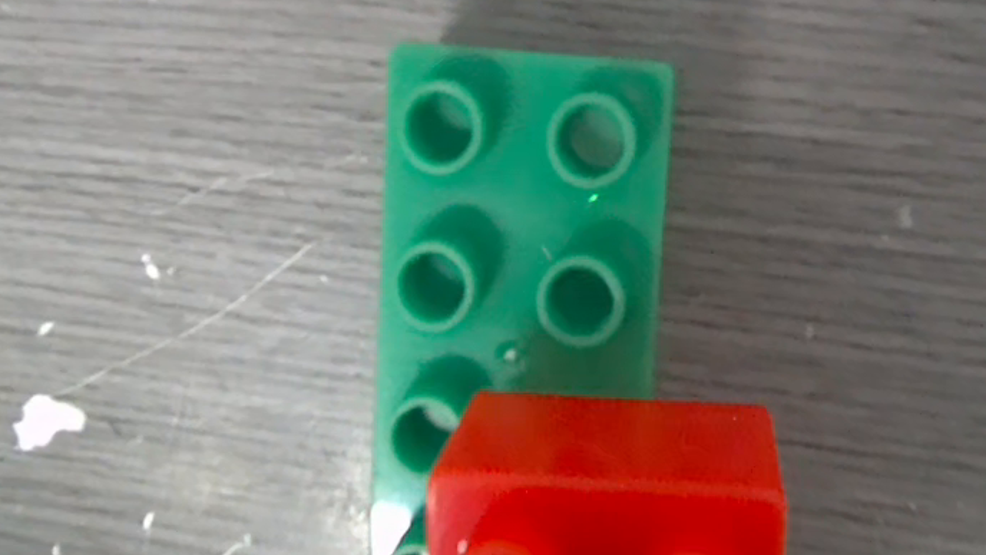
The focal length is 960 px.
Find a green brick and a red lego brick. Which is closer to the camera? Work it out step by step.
Green brick: at (525, 141), depth ≈ 10.5 cm
Red lego brick: at (601, 511), depth ≈ 8.2 cm
Comparison: 8.2 < 10.5
Closer: red lego brick
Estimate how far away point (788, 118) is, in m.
0.12
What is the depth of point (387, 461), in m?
0.11
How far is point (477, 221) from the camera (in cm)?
10.6
